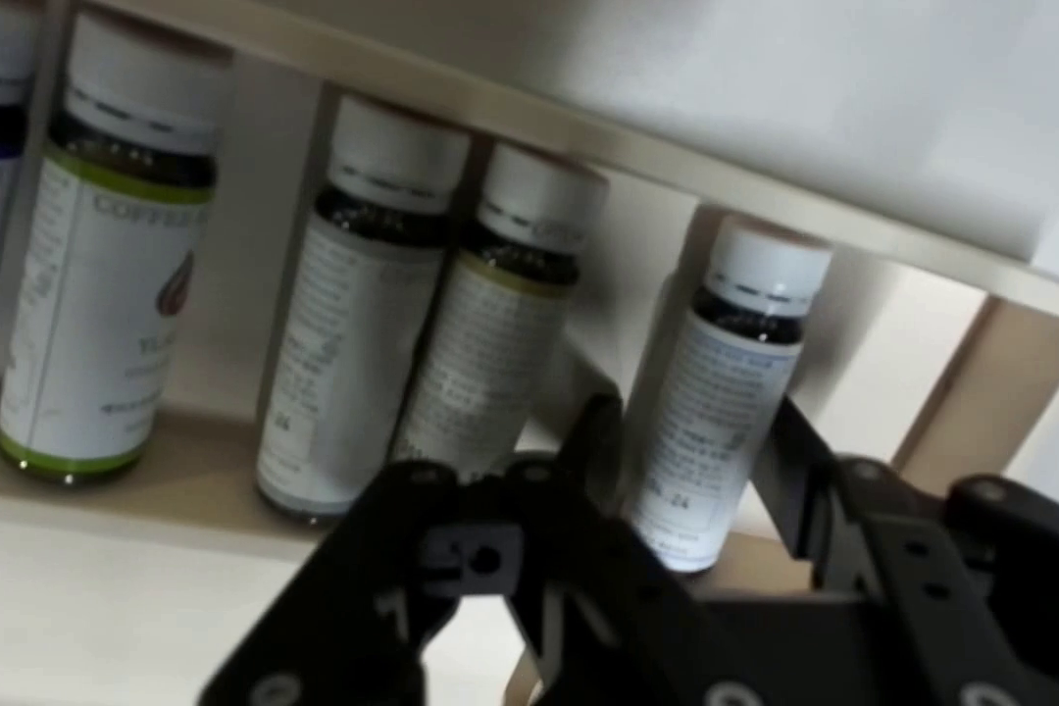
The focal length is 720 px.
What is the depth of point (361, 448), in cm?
13.8
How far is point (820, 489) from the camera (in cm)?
13.5
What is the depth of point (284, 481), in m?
0.137
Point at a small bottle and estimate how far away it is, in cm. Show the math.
Pixel: (737, 346)
Opposite edges: (665, 376), (774, 416)
Span in pixels = sqrt((774 - 665)^2 + (416 - 376)^2) = 116 px
True span ≈ 2.4 cm
Depth = focal length * true span / span in pixels = 720 * 2.4 / 116 = 14.9 cm
